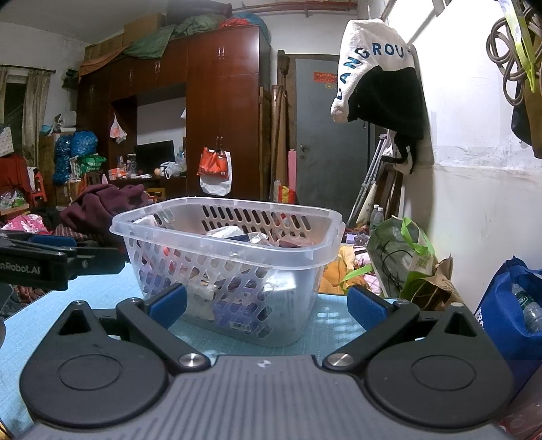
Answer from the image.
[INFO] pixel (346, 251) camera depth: 1.06 m
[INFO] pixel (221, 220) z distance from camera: 0.42 m
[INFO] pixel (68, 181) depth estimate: 2.31 m
